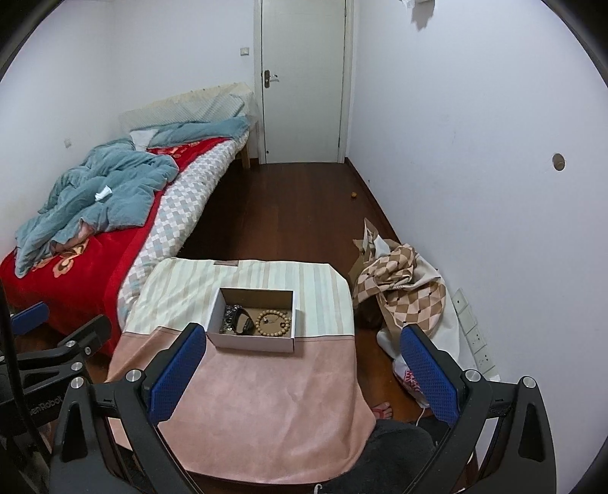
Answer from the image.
Query: Which of the pink cloth at (258, 395) and the spot at (421, 420) is the camera farther from? Answer in a sentence.
Result: The spot at (421, 420) is more distant.
Query: Does the spot at (426, 289) appear closer to the camera than the spot at (329, 268) in this picture?
Result: no
Query: Where along the depth axis is the spot at (342, 160), counting from the camera? Tell me briefly.
Result: 2.465 meters.
